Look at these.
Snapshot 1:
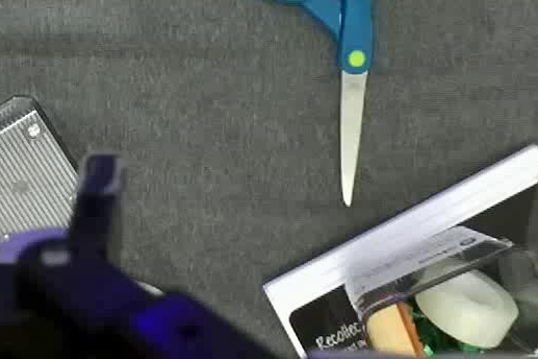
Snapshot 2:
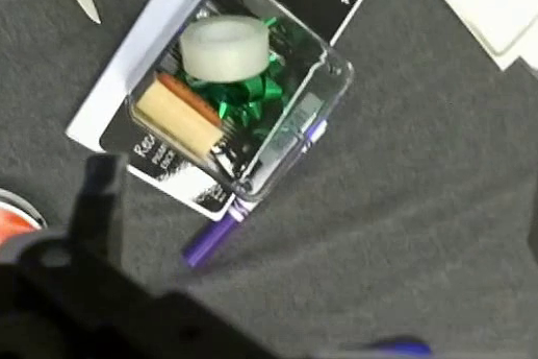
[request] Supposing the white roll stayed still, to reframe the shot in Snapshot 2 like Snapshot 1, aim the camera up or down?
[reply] up
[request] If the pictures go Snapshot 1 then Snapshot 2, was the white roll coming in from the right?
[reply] yes
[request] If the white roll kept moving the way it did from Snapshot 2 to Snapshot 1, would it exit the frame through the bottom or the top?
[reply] the bottom
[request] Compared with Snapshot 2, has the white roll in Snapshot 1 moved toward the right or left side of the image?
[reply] right
